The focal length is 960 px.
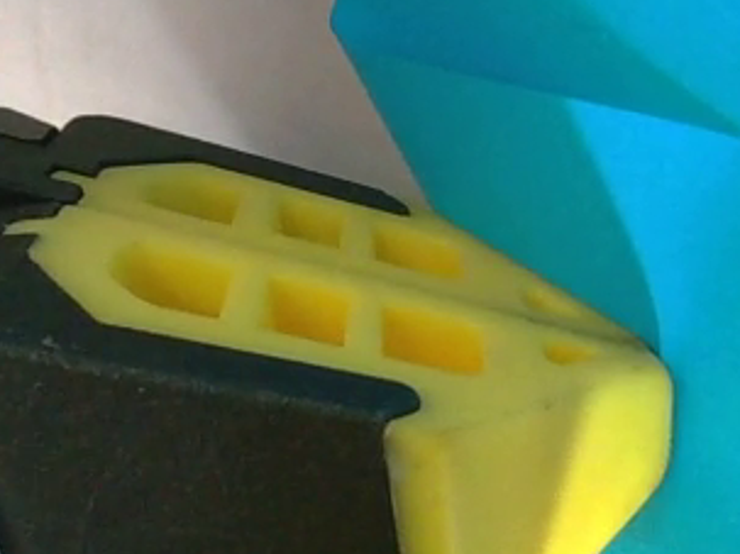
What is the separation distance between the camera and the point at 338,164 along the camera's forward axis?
13.9cm

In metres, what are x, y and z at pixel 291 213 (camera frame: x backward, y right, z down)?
(-0.110, -0.008, -0.007)

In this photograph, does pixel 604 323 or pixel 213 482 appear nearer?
pixel 213 482

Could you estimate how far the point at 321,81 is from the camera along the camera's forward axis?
13.8cm

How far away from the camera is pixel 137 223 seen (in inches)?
3.74

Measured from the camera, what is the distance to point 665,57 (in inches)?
3.66

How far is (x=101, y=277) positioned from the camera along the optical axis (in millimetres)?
84

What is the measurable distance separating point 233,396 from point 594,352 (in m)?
0.040

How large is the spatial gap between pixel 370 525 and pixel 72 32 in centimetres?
14.9

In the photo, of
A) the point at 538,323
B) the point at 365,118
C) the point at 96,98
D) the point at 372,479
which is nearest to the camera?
the point at 372,479

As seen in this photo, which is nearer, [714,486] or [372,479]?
[372,479]

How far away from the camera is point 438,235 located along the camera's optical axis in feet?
0.371

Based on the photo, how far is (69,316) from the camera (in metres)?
0.077

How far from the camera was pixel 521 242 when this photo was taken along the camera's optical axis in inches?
4.43

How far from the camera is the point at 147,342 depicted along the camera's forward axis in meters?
0.076

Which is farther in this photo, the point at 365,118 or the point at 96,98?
the point at 96,98

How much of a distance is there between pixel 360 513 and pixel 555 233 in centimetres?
4.6

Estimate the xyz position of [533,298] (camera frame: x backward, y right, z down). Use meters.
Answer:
(-0.105, 0.018, 0.003)

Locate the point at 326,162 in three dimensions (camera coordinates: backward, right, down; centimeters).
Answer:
(-14.1, -0.6, -1.6)

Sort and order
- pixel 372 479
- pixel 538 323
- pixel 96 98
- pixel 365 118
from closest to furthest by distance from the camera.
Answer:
pixel 372 479, pixel 538 323, pixel 365 118, pixel 96 98

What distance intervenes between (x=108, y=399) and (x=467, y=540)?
1.22 inches

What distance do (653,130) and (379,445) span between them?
0.045 meters

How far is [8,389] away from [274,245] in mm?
32
